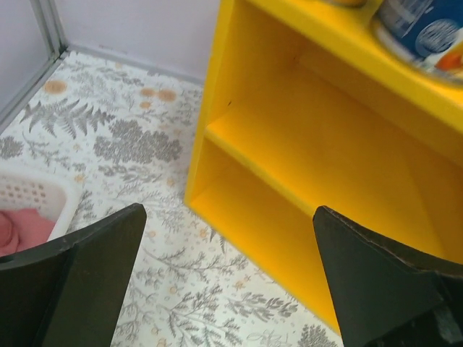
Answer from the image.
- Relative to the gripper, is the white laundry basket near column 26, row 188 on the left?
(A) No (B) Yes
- (B)
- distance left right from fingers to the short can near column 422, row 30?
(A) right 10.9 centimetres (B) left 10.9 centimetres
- (A)
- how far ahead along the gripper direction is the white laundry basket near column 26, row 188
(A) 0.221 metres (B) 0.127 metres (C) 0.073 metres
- (B)
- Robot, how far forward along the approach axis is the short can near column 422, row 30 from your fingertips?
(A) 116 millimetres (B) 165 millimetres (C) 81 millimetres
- (C)
